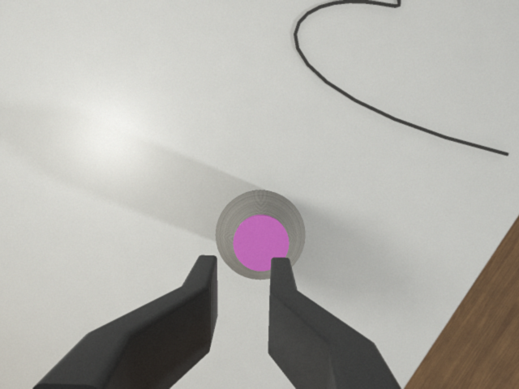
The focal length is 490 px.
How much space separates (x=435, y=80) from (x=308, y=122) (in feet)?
0.383

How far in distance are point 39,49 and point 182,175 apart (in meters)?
0.161

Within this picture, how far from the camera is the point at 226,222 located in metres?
0.299

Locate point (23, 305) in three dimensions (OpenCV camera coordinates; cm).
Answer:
(-20.1, 9.4, 42.4)

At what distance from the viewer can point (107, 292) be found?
0.424 m

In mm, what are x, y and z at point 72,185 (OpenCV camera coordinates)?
(-160, -8, 423)

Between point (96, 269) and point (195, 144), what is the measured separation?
0.137 meters

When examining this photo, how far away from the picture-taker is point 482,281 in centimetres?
108.3

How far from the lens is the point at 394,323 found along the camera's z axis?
42.5 centimetres

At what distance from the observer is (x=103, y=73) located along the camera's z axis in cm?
42.2

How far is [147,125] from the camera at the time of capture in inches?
16.63

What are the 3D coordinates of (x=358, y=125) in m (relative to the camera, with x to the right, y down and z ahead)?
(0.086, -0.060, 0.423)

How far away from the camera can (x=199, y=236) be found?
0.424 metres

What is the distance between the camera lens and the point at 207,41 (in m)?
0.422

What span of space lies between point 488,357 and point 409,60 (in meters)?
0.905

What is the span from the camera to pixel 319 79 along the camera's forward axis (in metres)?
0.423
